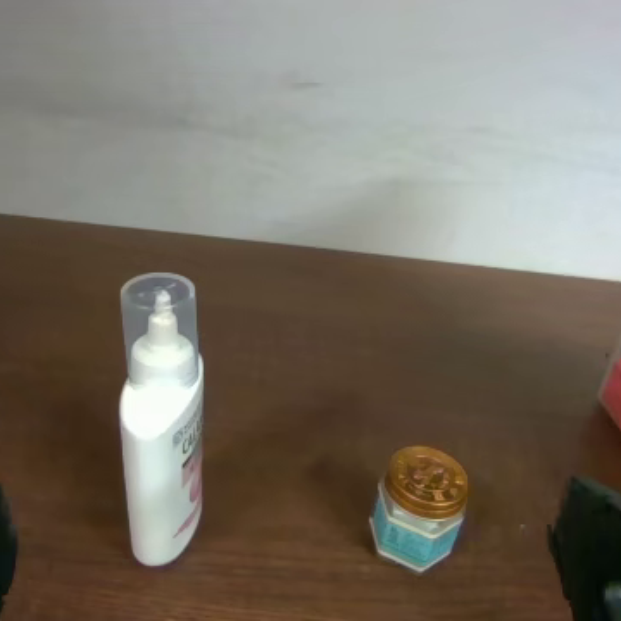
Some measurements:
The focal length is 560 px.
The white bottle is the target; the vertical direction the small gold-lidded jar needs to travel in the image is up.
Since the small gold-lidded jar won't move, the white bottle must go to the right in the image to meet it.
